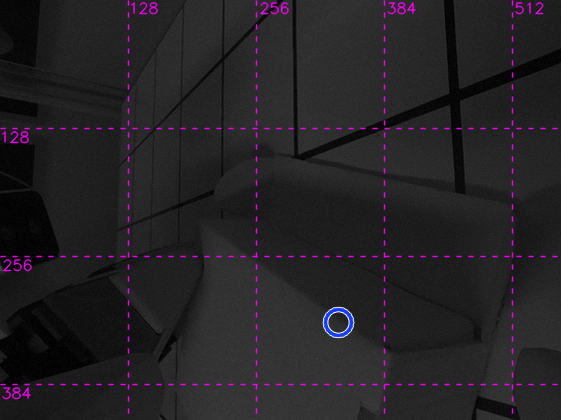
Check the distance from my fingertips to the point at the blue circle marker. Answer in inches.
1.0 inches
